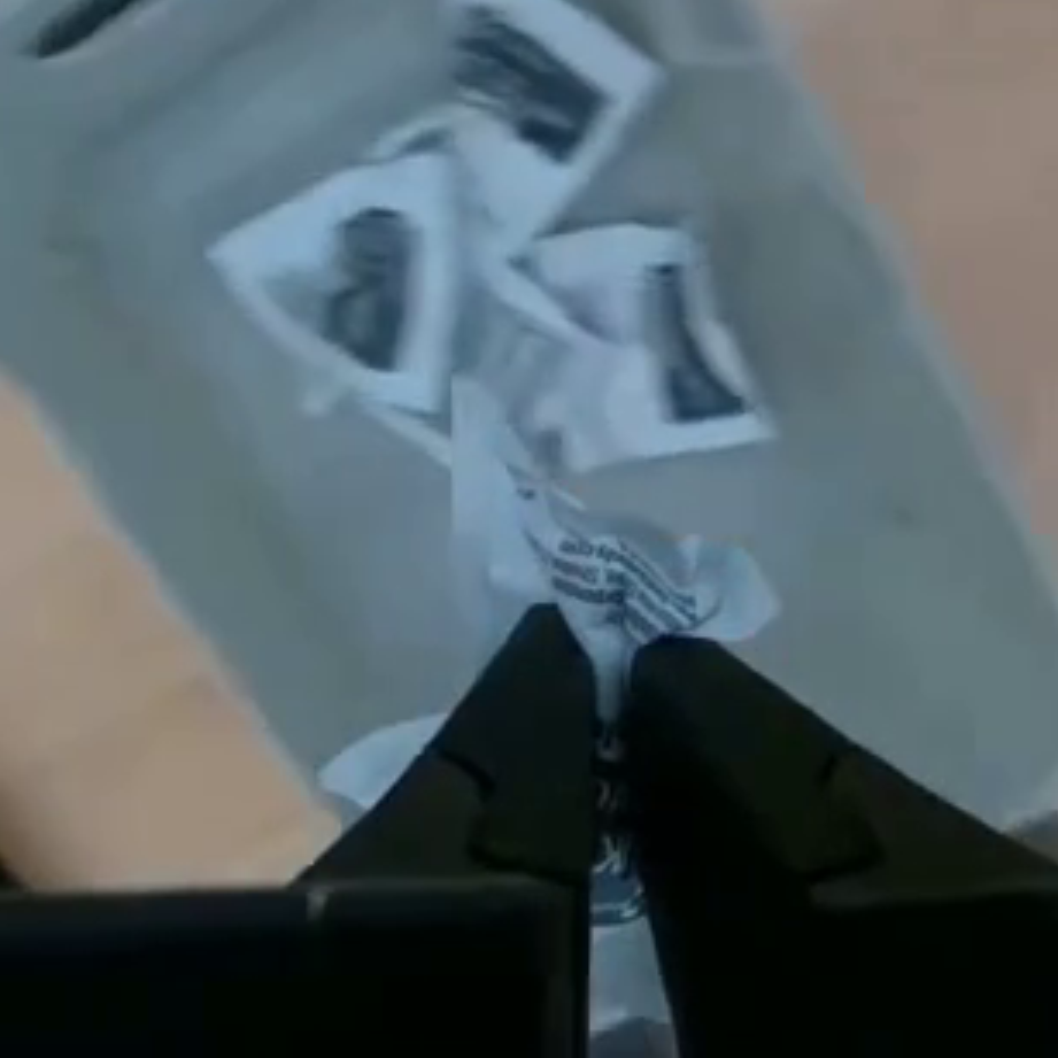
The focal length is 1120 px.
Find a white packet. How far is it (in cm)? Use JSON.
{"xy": [346, 263], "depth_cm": 23.8}
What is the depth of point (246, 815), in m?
0.283
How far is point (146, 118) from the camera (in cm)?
23.4
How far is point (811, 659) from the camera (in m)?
0.262
